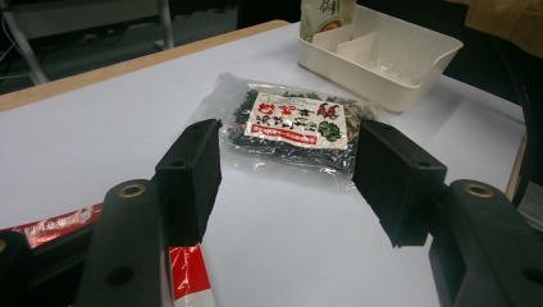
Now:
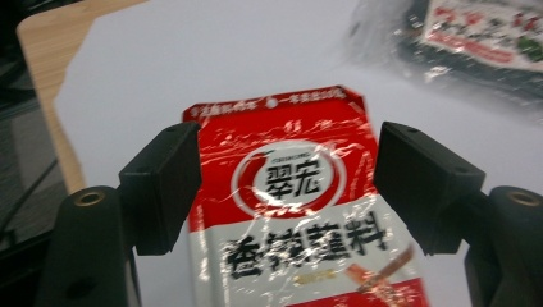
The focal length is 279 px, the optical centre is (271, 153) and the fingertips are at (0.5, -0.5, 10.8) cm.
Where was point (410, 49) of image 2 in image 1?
[237, 142]
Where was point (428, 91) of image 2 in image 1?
[256, 176]
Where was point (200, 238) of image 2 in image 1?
out of view
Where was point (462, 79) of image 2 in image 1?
[282, 163]
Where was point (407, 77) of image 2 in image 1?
[238, 166]
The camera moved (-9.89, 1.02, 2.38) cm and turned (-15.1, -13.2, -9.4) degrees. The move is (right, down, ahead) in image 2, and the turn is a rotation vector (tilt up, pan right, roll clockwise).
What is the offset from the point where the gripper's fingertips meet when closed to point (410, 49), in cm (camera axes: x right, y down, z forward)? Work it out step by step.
Match in image 1: (237, 142)
Lens distortion: small
Without the rotation = (237, 142) rotated by (15.1, 13.2, 9.4) degrees = (310, 65)
Shift in x = 310 − 410 = -100 px
Pixels from centre = 310 − 271 = 39 px
Depth = (focal length × move right − pixels from centre × move ahead) / shift = (279 × (-9.89) − 39 × 2.38) / (-100) = (-2759.31 − 92.82) / (-100) = -2852.13 / (-100) = 28.5 cm
Right of the camera ≈ 14.3 cm
Down from the camera ≈ -10.8 cm
From the fingertips = (right, down, depth) − fingertips = (14.3, -10.8, 28.5) − (0.5, -0.5, 10.8) = (13.8, -10.3, 17.7) cm
Between the fingers? no
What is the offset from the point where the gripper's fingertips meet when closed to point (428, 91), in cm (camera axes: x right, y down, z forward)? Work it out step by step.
Match in image 1: (256, 176)
Lens distortion: small
Without the rotation = (256, 176) rotated by (15.1, 13.2, 9.4) degrees = (324, 104)
Shift in x = 324 − 428 = -104 px
Pixels from centre = 324 − 271 = 53 px
Depth = (focal length × move right − pixels from centre × move ahead) / shift = (279 × (-9.89) − 53 × 2.38) / (-104) = (-2759.31 − 126.14) / (-104) = -2885.45 / (-104) = 27.7 cm
Right of the camera ≈ 15.7 cm
Down from the camera ≈ -6.3 cm
From the fingertips = (right, down, depth) − fingertips = (15.7, -6.3, 27.7) − (0.5, -0.5, 10.8) = (15.2, -5.8, 16.9) cm
Between the fingers? no
